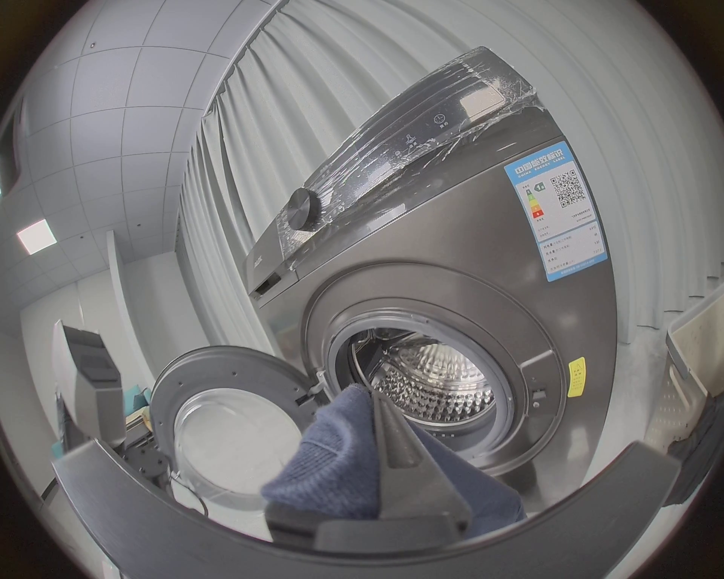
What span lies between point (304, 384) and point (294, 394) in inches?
1.18

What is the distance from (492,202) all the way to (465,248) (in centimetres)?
5.1

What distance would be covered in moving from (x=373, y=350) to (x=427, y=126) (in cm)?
60.2

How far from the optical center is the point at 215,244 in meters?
1.396

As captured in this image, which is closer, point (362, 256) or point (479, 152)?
point (479, 152)

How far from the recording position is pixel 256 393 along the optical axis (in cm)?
34.3

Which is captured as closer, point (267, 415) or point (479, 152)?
point (479, 152)

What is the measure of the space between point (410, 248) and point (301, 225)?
0.149 metres

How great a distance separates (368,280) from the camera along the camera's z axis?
26.1 centimetres

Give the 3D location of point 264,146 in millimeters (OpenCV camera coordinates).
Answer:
(-619, -896, 985)

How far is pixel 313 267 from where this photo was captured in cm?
29.5

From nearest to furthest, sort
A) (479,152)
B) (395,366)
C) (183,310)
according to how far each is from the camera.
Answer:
(479,152) < (395,366) < (183,310)

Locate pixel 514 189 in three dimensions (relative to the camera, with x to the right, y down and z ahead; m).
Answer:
(0.133, -0.088, 0.134)

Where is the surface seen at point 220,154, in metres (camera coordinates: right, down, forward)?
(-1.176, -1.104, 1.184)

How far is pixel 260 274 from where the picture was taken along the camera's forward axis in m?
0.382

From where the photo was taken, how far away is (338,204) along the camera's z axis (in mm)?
228

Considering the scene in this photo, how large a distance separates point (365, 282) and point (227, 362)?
0.324 metres

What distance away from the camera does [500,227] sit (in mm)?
152

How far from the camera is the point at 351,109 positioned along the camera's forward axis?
71.6 cm

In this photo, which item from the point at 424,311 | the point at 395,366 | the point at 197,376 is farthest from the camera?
the point at 395,366

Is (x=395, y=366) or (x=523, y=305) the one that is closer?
(x=523, y=305)

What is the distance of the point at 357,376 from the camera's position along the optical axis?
1.435ft

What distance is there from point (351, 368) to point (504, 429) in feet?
1.053
